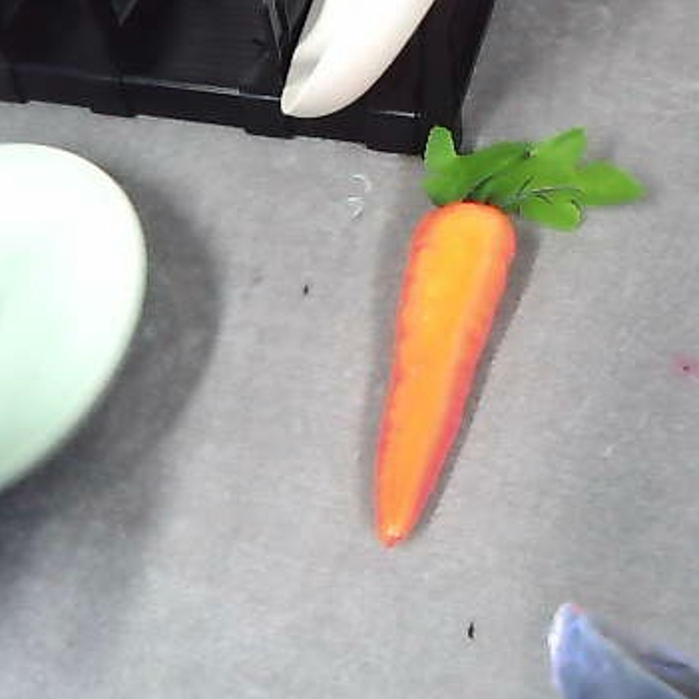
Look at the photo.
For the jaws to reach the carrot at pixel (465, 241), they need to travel 83 mm to the right, 24 mm up and 242 mm forward.
